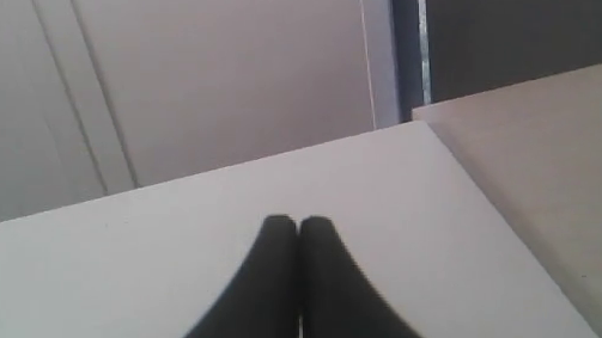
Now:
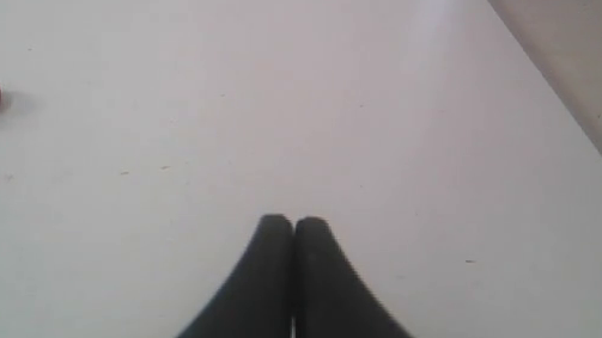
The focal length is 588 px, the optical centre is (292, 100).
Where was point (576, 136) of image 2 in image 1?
[567, 314]
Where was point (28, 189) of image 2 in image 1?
out of view
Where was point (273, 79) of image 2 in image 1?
hidden
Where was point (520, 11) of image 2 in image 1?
[495, 175]
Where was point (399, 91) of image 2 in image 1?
[412, 306]
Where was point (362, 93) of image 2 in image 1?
hidden
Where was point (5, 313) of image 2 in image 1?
out of view
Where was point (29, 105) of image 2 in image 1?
out of view
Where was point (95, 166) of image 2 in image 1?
out of view
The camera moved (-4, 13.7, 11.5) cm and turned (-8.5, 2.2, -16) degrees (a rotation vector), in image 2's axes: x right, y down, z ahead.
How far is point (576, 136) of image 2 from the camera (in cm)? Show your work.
In image 1: (567, 314)
Lens distortion: small
Without the rotation = (567, 314) rotated by (8.5, -2.2, 16) degrees = (475, 277)
Disparity in y = 277 - 136 = 141 px
Pixels from centre = 277 - 100 = 177 px
Depth = (focal length * move down - pixels from centre * move ahead) / disparity = (588 * 13.7 - 177 * 11.5) / 141 = (8055.6 - 2035.5) / 141 = 6020.1 / 141 = 42.7 cm
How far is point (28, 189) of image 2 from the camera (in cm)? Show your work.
In image 1: out of view, so can't triangulate
Depth ~ 34.4 cm
